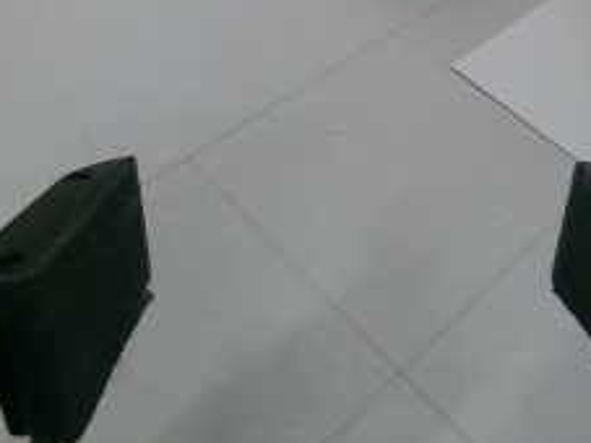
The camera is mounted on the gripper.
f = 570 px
Quick sanity check: point (404, 113) more than 10 cm out from the camera?
A. No B. Yes
B
Between point (42, 178) and point (233, 379), what's the distance?
A. 5 cm B. 3 cm C. 8 cm
C
Of point (397, 50) and point (42, 178), which sits deeper in the scene?
A. point (42, 178) B. point (397, 50)
B
